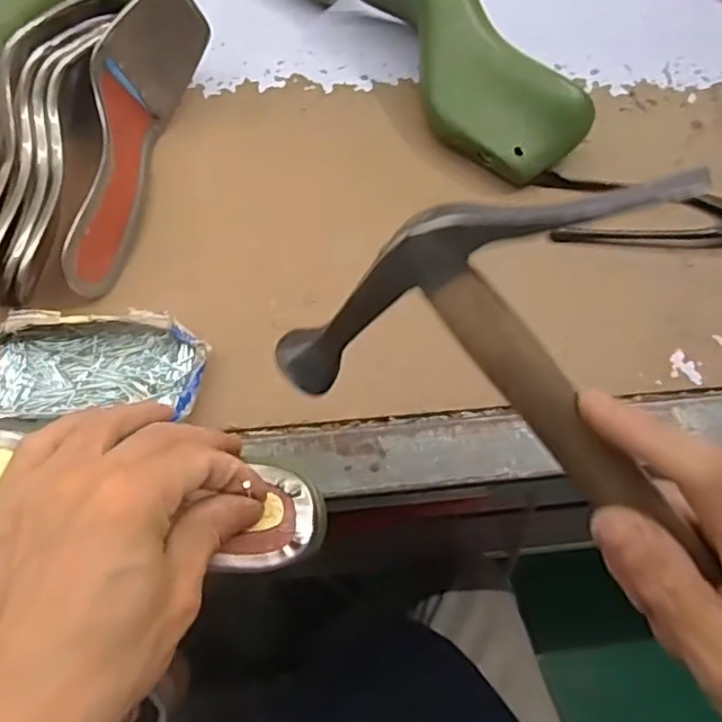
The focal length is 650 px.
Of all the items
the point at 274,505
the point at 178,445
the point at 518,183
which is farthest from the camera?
the point at 518,183

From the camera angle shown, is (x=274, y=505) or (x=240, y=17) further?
(x=240, y=17)

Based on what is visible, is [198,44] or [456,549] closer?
[198,44]

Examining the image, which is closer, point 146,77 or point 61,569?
point 61,569

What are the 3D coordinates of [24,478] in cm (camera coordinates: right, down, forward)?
(-13.3, 4.6, 24.8)

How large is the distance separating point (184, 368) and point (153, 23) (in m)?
0.249

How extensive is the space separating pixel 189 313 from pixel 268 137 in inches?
6.45

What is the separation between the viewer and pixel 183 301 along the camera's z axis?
0.417 meters

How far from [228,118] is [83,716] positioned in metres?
0.406

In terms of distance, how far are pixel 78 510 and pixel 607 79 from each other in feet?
1.745

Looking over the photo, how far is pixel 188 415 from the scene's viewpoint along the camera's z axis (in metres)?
0.370

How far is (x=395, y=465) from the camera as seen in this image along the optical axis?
0.391 metres

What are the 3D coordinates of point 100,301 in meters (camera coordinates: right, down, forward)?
(-0.169, -0.039, 0.400)

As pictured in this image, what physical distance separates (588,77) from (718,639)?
454 millimetres

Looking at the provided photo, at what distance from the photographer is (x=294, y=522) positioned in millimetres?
305

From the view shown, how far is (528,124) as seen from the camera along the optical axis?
46.6 cm

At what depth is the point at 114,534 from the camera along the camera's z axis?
0.226m

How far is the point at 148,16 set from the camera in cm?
41.0

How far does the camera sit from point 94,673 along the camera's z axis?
0.693 feet

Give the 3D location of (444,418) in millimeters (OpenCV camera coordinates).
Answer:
(47, 32, 408)

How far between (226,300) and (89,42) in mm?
200

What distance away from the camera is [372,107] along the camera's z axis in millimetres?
504

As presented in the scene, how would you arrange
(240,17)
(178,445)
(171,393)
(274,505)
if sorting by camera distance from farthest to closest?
(240,17) > (171,393) > (274,505) > (178,445)
